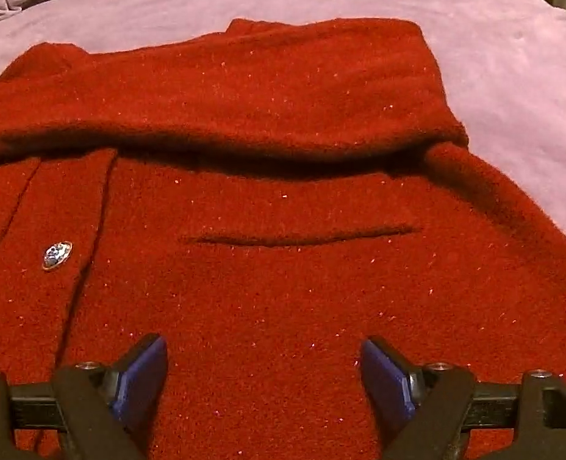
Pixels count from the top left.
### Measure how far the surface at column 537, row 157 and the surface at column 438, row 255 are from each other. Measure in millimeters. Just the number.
139

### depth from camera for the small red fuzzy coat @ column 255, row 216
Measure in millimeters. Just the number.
206

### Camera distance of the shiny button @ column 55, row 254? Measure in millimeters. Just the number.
182

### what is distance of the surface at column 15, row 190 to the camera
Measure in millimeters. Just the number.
221

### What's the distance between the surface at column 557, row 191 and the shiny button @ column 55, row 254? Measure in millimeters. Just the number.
270

